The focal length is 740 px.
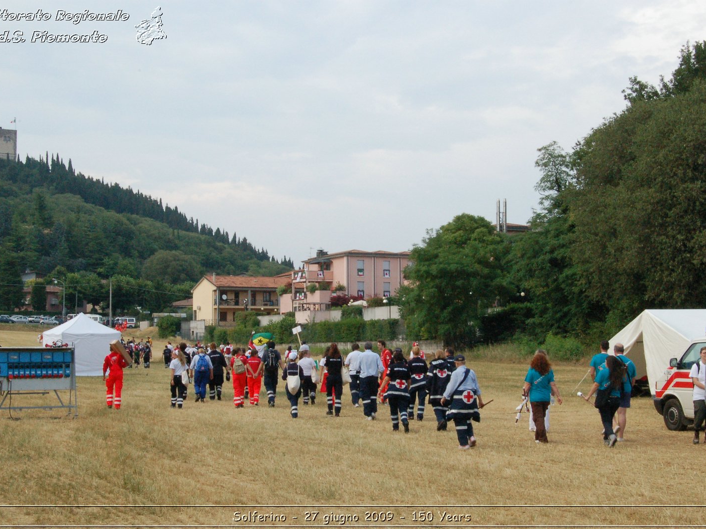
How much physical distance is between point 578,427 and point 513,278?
35.8 m

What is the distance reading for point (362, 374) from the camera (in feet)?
52.4

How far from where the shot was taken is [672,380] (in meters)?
15.1

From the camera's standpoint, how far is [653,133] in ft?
97.6

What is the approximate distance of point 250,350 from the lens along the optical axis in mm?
21981

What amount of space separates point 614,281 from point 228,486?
2943cm

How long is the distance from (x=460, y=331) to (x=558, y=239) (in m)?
9.57

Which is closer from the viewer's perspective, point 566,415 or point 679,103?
point 566,415

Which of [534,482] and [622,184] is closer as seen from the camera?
[534,482]

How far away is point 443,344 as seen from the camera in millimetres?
52256

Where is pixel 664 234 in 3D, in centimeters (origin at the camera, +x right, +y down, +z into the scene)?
(1223, -116, 2884)

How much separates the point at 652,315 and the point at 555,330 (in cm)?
2854

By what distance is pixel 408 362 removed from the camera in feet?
54.5

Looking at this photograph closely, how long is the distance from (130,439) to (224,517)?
585 cm

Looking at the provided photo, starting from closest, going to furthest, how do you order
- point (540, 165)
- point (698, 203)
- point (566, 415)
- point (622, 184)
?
point (566, 415), point (698, 203), point (622, 184), point (540, 165)

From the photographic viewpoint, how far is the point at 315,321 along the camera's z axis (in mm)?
71121

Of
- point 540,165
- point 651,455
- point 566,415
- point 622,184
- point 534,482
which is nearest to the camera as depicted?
point 534,482

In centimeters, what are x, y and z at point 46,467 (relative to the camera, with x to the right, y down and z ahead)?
(-398, 263, 953)

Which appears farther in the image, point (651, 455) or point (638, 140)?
point (638, 140)

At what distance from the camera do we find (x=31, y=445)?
37.7ft

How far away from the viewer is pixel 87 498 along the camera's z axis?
7.84 metres

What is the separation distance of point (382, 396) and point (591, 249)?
58.4 feet

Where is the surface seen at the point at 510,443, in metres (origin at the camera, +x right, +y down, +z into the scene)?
(2.78, 3.16, 12.99)
